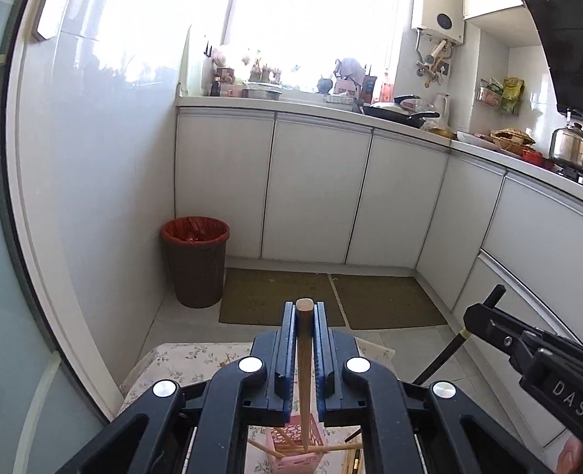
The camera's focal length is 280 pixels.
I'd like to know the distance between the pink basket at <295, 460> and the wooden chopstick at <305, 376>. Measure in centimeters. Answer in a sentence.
The Euclidean distance from the pink basket at <295, 460> to the wooden chopstick at <305, 376> measures 27.0 centimeters.

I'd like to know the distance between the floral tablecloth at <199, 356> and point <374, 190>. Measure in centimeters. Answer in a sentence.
The Euclidean distance from the floral tablecloth at <199, 356> to point <374, 190> measures 95.5 centimeters.

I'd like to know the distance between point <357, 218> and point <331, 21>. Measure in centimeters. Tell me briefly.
The Euclidean distance from point <357, 218> to point <331, 21> measures 128.4 centimeters.

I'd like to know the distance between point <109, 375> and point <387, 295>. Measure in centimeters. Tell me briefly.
The Euclidean distance from point <109, 375> to point <387, 295> measures 117.3 centimeters.

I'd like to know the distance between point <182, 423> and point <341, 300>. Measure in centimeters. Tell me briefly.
The Euclidean distance from point <182, 423> to point <341, 300> measures 116.4 centimeters.

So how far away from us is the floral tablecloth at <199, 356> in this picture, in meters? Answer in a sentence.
The floral tablecloth at <199, 356> has a depth from the camera of 0.514 meters.

